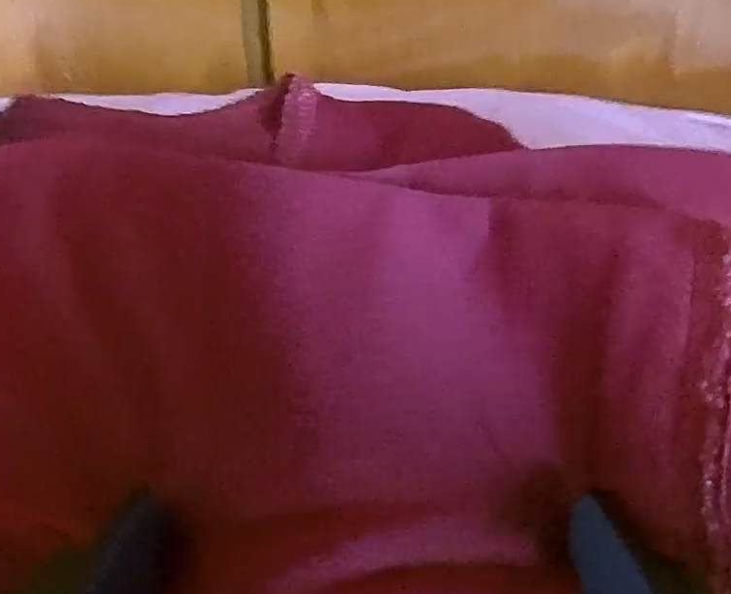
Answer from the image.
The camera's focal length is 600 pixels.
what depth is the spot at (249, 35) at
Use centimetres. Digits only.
32.5
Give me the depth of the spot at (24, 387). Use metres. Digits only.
0.119
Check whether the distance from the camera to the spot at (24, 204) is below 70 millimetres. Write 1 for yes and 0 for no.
0
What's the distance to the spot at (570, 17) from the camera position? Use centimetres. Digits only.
29.6
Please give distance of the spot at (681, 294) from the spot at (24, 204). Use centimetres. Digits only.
17.2
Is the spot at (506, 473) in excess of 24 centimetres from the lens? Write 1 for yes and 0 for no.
0
